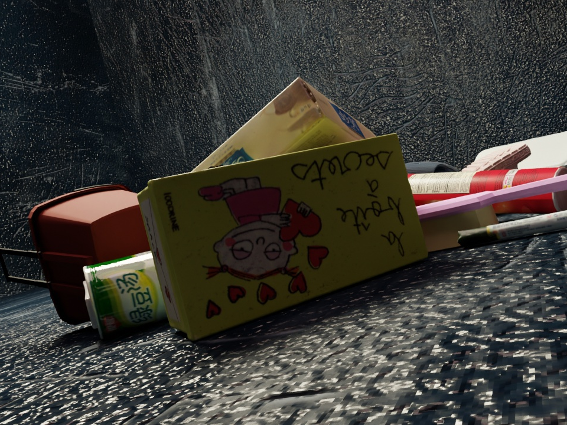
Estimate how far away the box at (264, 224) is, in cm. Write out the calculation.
Opposite edges: (154, 264), (414, 200)
Actual size ≈ 22.7 cm
Apparent size = √((414 − 154)² + (264 − 200)²) = 268 px
Focal length ≈ 540 px
Depth = focal length × actual size ÷ apparent size = 540 × 22.7 ÷ 268 = 45.7 cm
